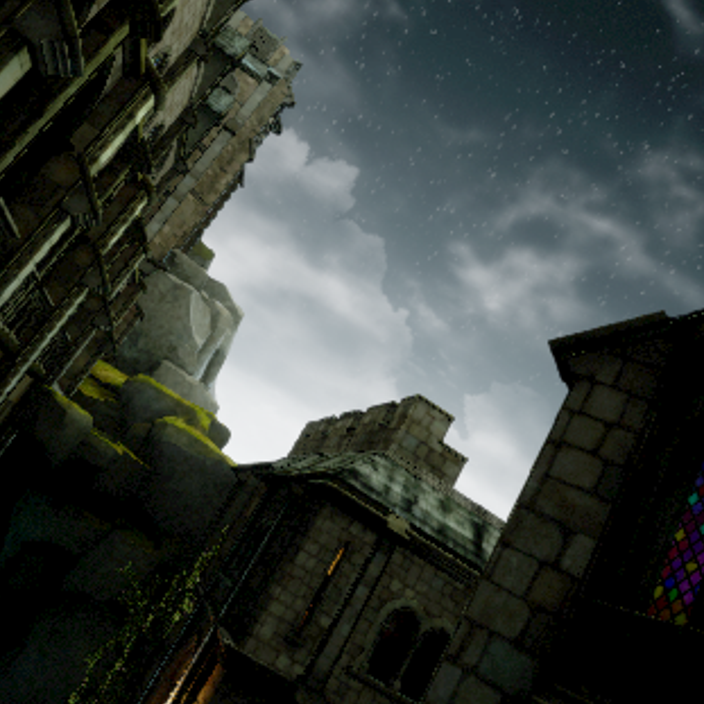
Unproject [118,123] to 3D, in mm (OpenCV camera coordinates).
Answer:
(-4552, -4518, 14204)

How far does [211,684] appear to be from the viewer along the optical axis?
1822 centimetres

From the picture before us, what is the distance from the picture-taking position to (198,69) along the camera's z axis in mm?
30658

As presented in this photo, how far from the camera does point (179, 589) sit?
87.2ft

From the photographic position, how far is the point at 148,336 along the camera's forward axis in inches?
1537

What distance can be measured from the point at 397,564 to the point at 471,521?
2.92 m

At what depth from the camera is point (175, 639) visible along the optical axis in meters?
23.1

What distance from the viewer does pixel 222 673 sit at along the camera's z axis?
17942 mm

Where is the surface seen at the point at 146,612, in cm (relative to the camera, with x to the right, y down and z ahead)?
(-748, 941, 2781)

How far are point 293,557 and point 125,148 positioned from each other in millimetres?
10656

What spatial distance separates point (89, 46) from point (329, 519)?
1204 centimetres

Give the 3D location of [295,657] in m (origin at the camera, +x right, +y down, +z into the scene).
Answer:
(-1.30, 7.18, 17.87)

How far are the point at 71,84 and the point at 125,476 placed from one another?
819 inches

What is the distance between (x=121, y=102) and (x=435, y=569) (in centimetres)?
1330

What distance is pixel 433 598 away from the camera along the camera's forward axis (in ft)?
61.9

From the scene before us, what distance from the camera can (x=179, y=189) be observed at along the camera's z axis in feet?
136

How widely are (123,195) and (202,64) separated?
13377mm

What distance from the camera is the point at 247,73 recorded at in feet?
145
